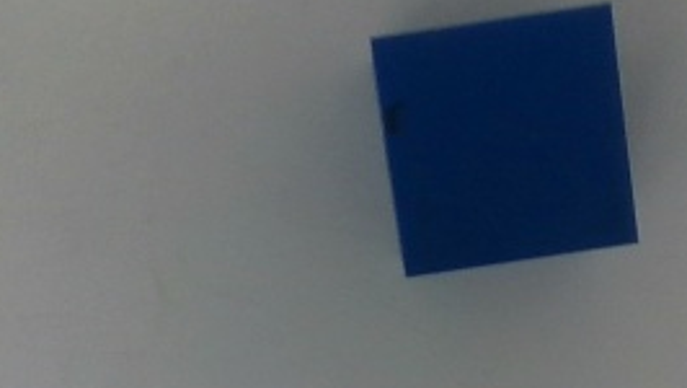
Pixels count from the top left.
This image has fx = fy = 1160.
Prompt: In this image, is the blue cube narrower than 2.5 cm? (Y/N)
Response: N

